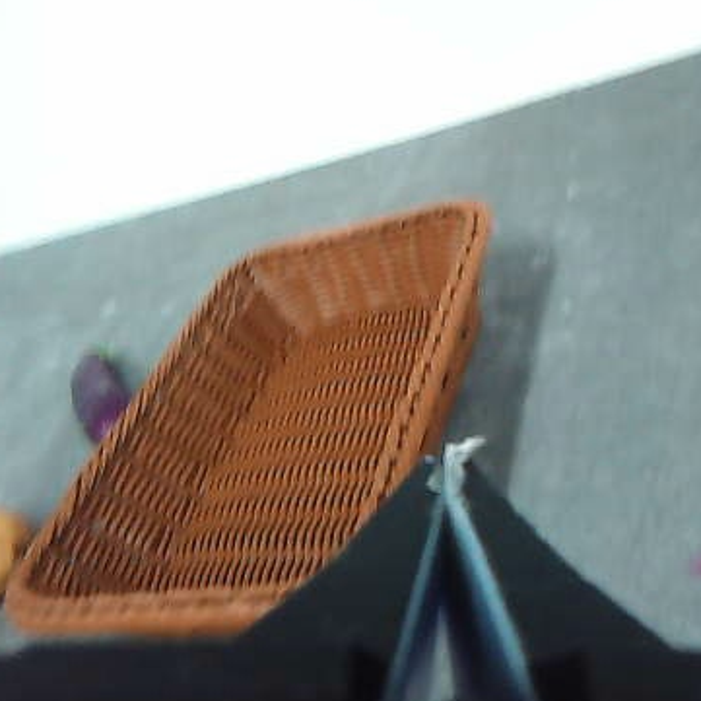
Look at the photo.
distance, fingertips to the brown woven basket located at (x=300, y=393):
403 mm
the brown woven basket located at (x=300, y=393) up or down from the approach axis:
down
